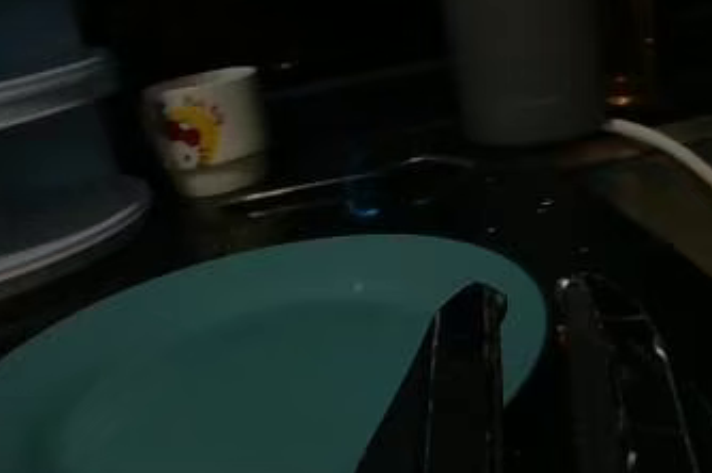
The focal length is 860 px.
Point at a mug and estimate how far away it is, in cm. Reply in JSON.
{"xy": [205, 118], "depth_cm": 60.4}
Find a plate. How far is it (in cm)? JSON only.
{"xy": [182, 427], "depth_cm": 31.1}
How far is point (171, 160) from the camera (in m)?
0.616
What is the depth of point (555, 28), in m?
0.599
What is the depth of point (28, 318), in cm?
45.0
